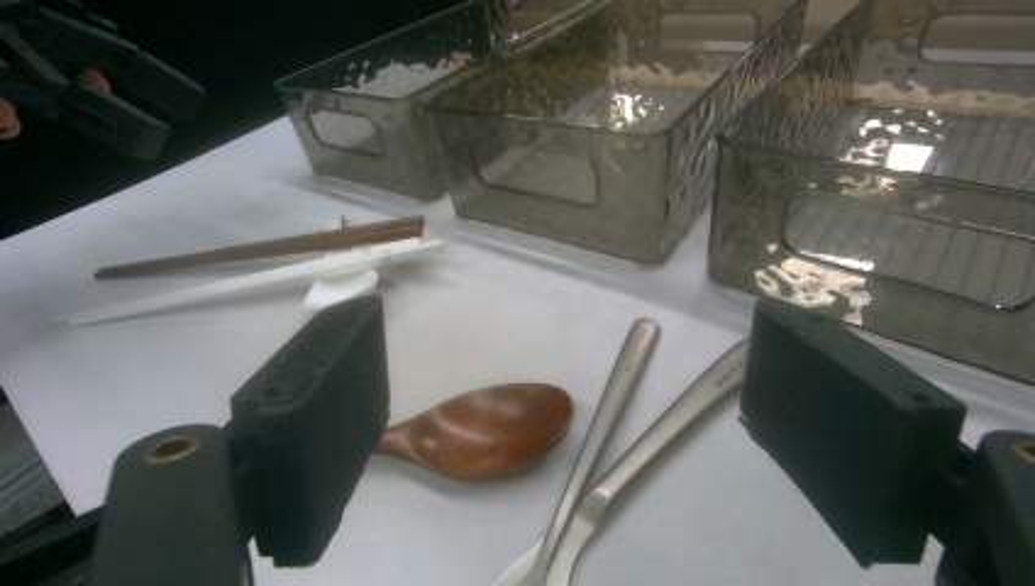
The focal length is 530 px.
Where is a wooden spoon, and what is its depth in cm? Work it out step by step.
Location: (486, 433)
Endpoints: (468, 393), (482, 477)
Apparent size = √((482 − 468)² + (477 − 393)²) = 85 px
Real size ≈ 3.3 cm
Depth = focal length × real size / apparent size = 530 × 3.3 / 85 = 20.6 cm
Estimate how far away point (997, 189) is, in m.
0.166
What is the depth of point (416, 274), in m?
0.317
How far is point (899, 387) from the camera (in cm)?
6.8
